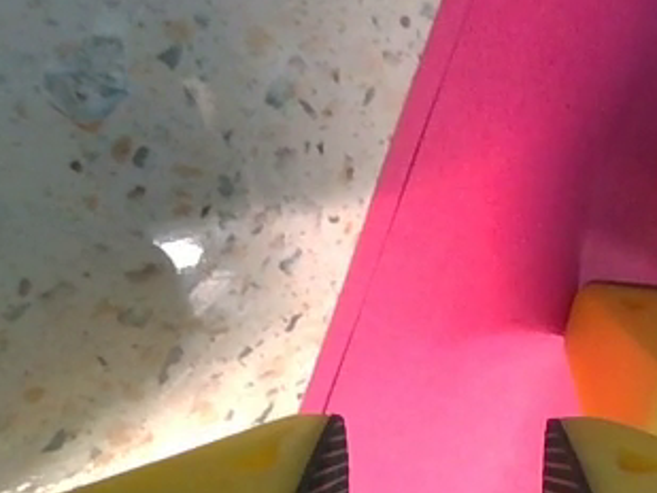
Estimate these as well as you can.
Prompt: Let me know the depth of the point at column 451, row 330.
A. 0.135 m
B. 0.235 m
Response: A. 0.135 m

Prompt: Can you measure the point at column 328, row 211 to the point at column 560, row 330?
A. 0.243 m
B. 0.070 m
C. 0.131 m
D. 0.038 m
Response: B. 0.070 m

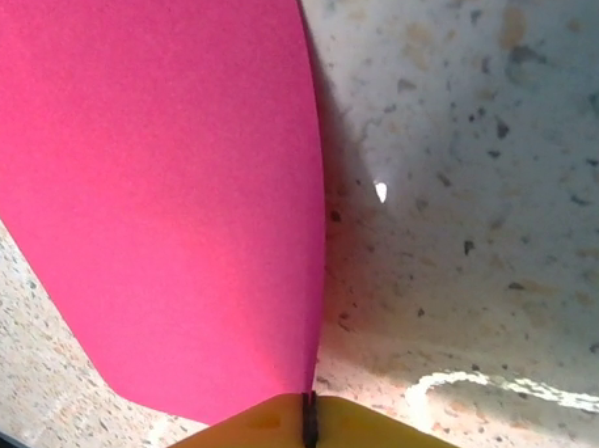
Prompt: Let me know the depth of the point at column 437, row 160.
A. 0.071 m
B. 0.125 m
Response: A. 0.071 m

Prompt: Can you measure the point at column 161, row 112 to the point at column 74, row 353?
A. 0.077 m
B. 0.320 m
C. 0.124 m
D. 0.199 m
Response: C. 0.124 m

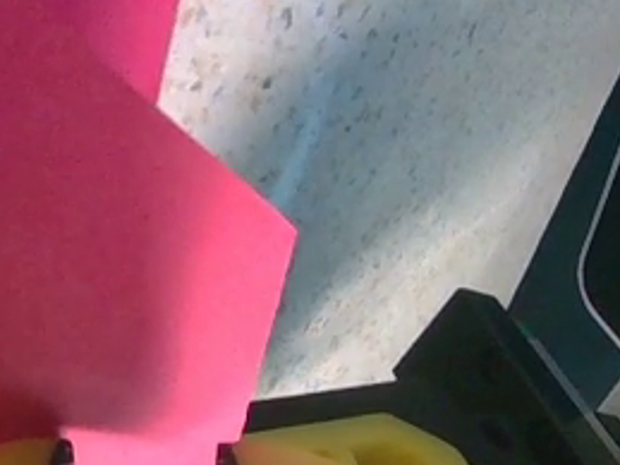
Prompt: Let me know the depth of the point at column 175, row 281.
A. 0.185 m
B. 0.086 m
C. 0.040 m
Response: B. 0.086 m

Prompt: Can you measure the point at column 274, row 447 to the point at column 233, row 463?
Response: 0.005 m

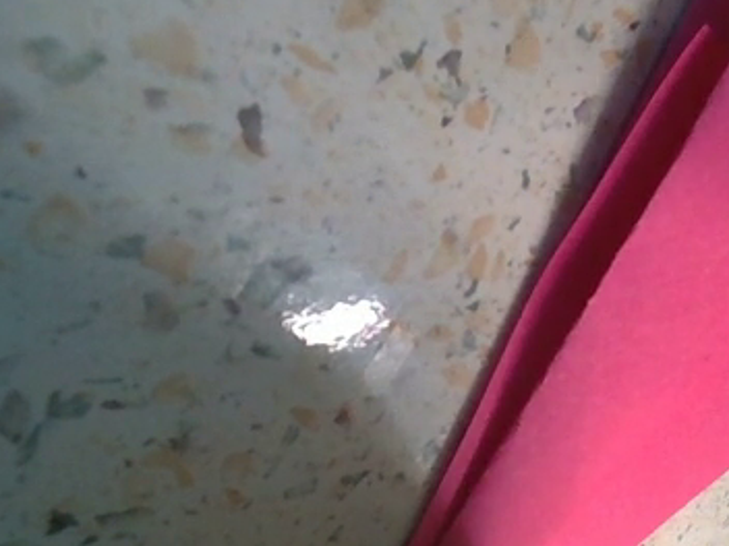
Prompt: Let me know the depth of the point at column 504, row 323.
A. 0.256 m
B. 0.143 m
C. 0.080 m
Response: C. 0.080 m

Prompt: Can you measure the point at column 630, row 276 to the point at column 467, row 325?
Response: 0.021 m

